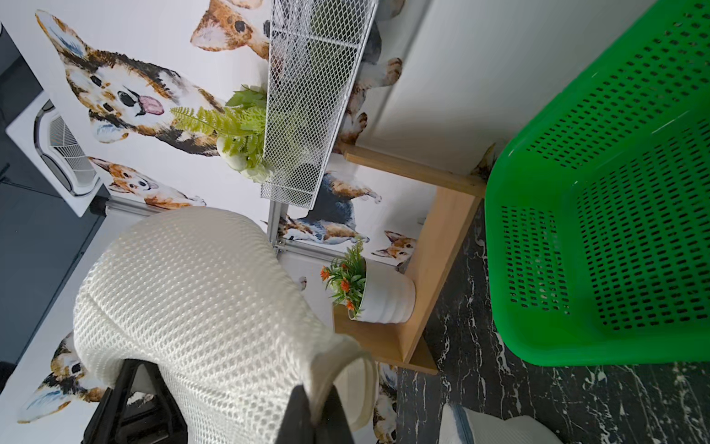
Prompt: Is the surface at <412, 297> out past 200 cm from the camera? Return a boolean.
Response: false

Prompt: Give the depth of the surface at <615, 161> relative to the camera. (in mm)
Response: about 415 mm

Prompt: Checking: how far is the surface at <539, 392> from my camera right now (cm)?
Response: about 43.9 cm

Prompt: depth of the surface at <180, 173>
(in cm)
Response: about 76.2 cm

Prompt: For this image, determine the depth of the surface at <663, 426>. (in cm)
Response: about 31.6 cm

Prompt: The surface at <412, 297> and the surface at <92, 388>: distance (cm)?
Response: about 78.9 cm

